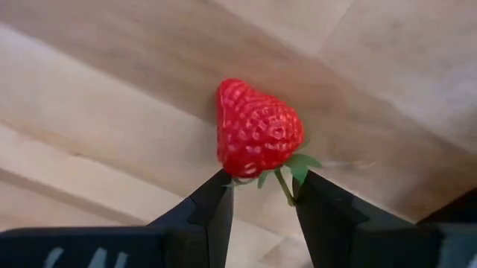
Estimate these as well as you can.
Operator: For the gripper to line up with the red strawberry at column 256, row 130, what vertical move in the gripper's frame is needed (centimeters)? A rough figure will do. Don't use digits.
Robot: up three centimetres
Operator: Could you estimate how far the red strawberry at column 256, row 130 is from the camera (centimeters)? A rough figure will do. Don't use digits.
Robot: eight centimetres
